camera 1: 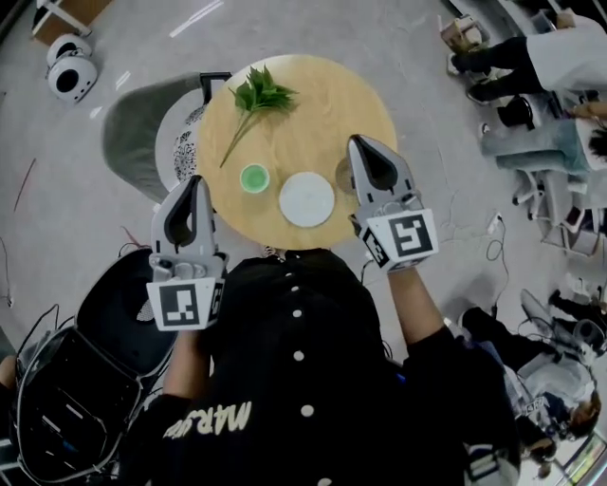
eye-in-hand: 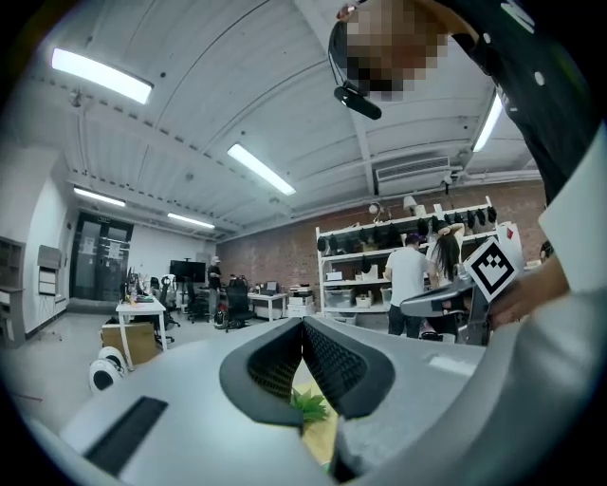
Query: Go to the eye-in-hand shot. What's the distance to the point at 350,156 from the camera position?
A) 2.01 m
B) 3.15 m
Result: A
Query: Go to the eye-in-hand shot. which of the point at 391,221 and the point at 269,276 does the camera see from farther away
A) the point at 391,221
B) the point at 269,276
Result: B
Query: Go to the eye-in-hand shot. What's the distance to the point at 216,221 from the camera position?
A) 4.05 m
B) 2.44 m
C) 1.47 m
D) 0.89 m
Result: A
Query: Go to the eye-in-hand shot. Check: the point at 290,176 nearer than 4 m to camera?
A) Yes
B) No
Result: A
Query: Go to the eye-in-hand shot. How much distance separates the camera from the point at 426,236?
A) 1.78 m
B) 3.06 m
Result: A
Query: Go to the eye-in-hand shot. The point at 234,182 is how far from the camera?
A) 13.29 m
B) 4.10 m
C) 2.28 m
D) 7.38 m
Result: C
